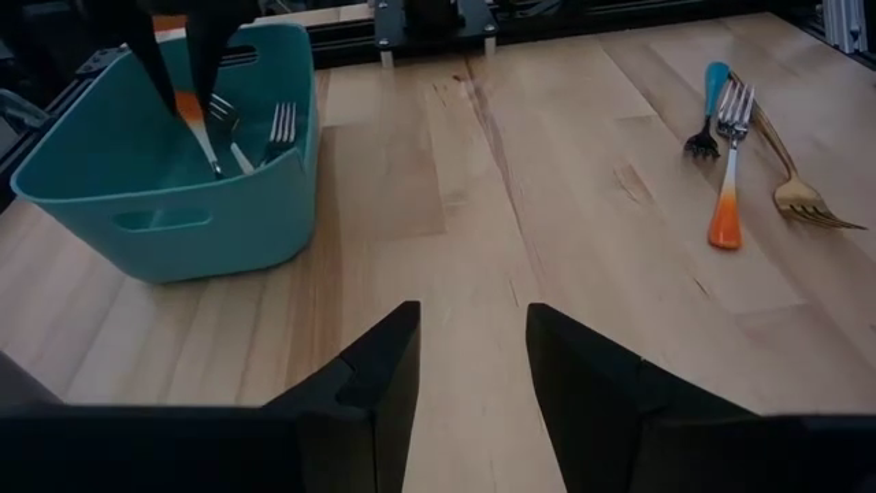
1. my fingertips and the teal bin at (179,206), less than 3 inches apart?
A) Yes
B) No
B
